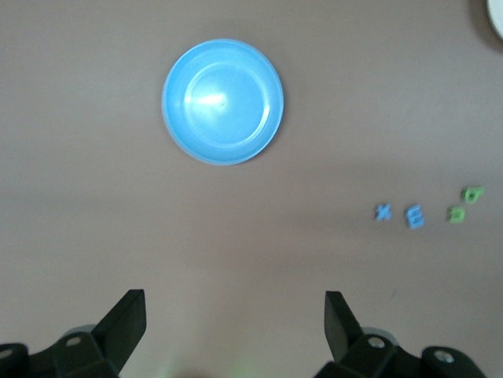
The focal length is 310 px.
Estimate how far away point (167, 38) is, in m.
0.508
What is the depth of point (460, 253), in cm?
57.6
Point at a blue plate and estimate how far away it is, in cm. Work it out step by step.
Position in the image: (222, 92)
Edge pixels: (222, 39), (222, 164)
Size in pixels = 164 - 39 = 125 px
True size ≈ 20.1 cm
Distance = focal length × true size / size in pixels = 310 × 20.1 / 125 = 49.8 cm
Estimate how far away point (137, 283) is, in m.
0.611
